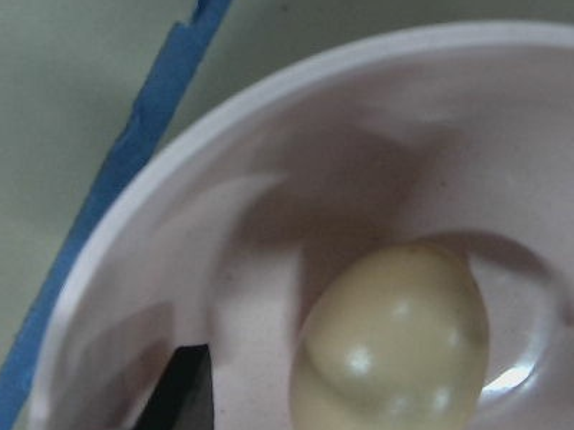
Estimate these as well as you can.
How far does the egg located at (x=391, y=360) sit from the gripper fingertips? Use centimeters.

2.1 centimeters.

